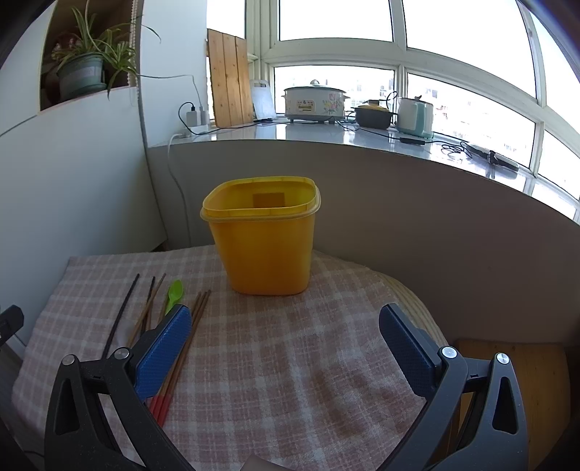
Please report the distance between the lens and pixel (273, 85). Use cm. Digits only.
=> 99.7
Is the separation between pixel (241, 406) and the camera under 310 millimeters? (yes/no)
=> yes
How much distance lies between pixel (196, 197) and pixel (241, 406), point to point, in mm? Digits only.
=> 493
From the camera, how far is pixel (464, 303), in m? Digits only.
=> 0.388
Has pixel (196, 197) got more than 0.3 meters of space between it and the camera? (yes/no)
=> yes
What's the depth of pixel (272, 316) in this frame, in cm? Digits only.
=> 28.7
